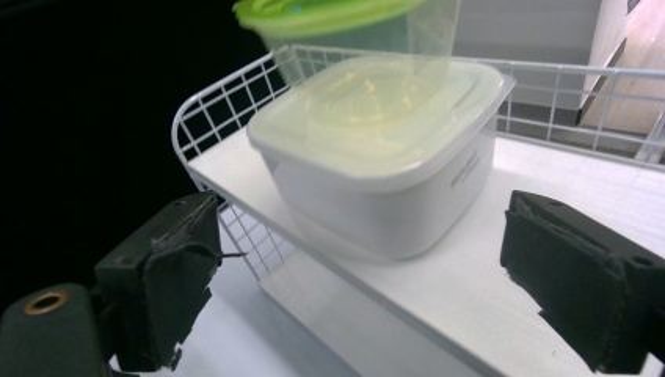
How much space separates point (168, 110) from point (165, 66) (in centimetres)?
12.9

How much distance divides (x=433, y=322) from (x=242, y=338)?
31.1 centimetres

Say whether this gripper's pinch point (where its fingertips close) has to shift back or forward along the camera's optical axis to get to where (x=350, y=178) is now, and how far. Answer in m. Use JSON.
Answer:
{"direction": "forward", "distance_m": 0.033}

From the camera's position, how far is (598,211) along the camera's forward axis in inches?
6.93

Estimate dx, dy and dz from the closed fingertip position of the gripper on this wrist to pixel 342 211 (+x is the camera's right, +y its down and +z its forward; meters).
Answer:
(-0.003, 0.005, 0.064)

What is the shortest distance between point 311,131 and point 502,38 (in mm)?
1654

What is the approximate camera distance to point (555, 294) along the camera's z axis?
7.6cm

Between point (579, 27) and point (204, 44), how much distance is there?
4.570 ft

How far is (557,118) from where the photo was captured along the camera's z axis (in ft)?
5.07

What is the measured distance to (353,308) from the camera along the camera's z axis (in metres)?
0.37

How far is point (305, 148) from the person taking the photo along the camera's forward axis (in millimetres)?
167

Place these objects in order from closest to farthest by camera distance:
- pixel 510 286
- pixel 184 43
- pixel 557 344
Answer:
pixel 557 344 < pixel 510 286 < pixel 184 43

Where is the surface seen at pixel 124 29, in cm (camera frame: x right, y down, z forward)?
(-55.7, -42.7, 91.0)

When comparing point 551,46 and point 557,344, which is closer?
point 557,344

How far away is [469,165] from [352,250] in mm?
78

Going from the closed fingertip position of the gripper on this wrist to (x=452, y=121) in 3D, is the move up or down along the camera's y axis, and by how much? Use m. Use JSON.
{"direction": "up", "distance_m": 0.037}

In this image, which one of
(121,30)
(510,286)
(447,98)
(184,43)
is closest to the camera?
(510,286)

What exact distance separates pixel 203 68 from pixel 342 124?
1061 mm

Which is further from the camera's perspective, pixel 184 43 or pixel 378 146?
pixel 184 43

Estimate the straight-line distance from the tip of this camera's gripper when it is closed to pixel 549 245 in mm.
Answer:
54

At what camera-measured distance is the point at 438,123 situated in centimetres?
15.9

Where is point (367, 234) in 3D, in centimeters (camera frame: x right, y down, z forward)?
(1.8, 2.4, 17.6)

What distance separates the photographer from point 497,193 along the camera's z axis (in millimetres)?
201

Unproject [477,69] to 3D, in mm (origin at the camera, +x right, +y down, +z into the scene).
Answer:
(82, -66, 190)

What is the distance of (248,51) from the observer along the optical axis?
115.8cm

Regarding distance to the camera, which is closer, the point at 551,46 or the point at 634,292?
the point at 634,292

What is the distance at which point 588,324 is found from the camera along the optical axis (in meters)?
0.07
